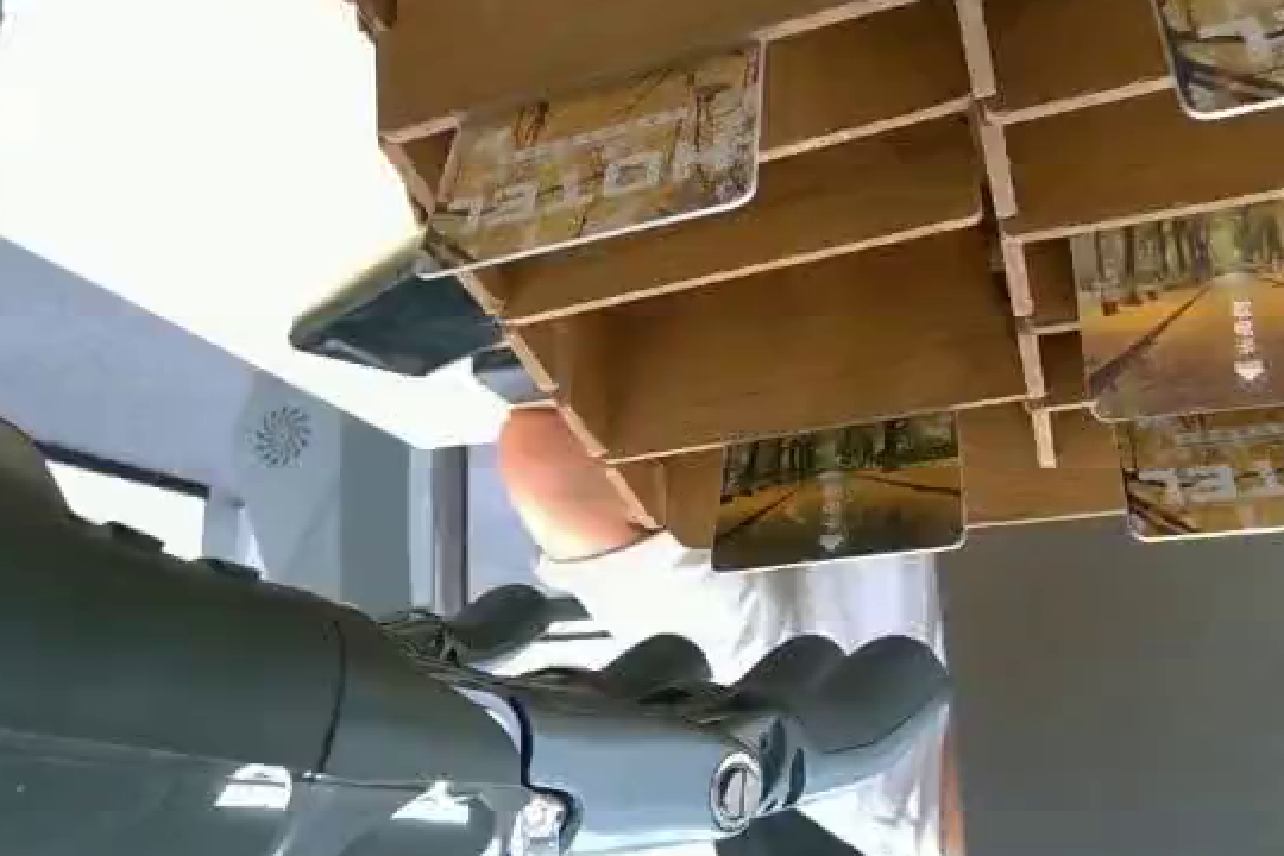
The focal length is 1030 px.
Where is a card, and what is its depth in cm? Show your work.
Position in the image: (842, 493)
Edges: (722, 504), (961, 479)
Span in pixels = sqrt((961 - 722)^2 + (504 - 479)^2) = 240 px
True span: about 5.2 cm
Distance from the camera = focal length * true span / span in pixels = 1030 * 5.2 / 240 = 22.3 cm
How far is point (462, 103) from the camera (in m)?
0.172
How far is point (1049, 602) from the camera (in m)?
0.358
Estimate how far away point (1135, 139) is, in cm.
17.6
